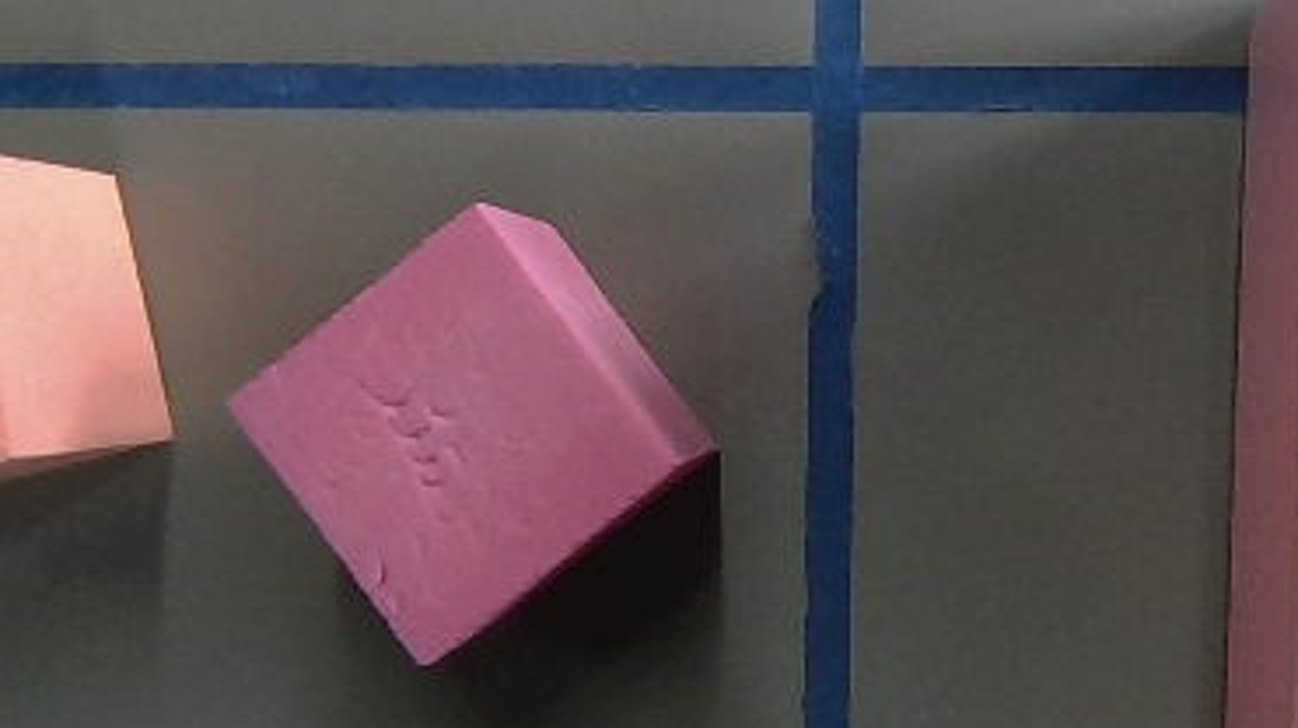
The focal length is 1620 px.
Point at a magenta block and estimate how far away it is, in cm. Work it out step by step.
Position in the image: (474, 418)
Endpoints: (368, 288), (569, 557)
Size in pixels = √((569 − 368)² + (557 − 288)²) = 336 px
True size ≈ 6.2 cm
Distance from the camera = focal length × true size ÷ size in pixels = 1620 × 6.2 ÷ 336 = 29.9 cm
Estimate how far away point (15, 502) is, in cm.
36.1
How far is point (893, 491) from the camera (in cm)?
34.9
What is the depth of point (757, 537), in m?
0.35
